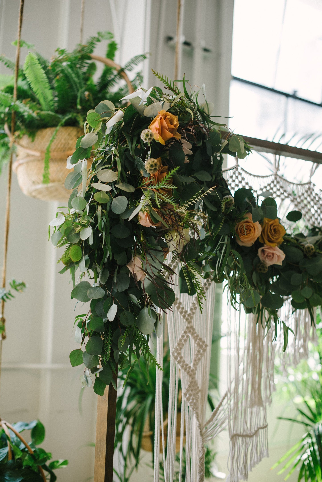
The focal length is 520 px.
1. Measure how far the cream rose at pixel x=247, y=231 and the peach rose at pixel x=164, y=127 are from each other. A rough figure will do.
294 millimetres.
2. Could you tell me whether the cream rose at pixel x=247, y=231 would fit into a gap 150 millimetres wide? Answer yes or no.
Yes.
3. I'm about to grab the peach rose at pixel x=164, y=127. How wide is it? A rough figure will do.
55 millimetres.
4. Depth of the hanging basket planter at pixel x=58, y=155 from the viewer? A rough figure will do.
1308 millimetres.
